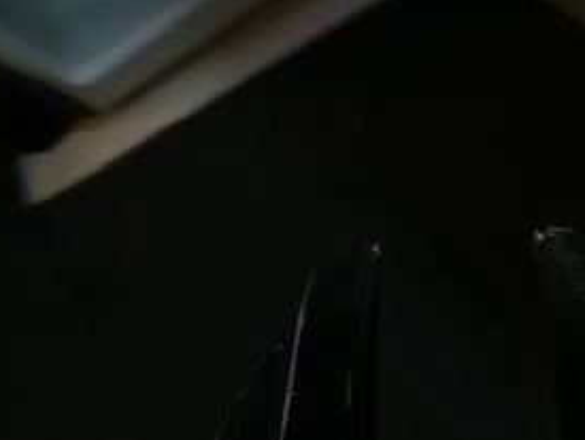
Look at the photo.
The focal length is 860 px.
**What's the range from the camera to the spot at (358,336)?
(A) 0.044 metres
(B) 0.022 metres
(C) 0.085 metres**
(C) 0.085 metres

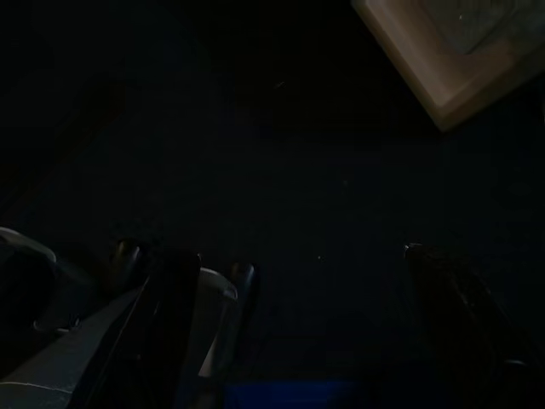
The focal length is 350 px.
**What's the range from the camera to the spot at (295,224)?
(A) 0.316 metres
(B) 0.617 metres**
(B) 0.617 metres

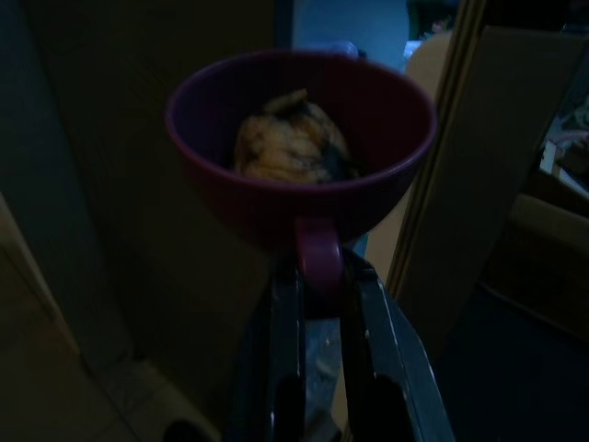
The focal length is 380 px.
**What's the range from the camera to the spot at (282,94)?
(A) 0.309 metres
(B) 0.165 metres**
(B) 0.165 metres

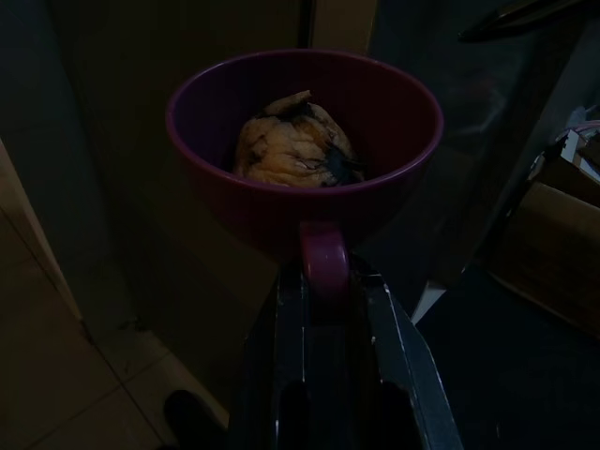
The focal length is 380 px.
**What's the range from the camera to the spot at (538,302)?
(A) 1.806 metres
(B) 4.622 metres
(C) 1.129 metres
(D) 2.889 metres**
(C) 1.129 metres

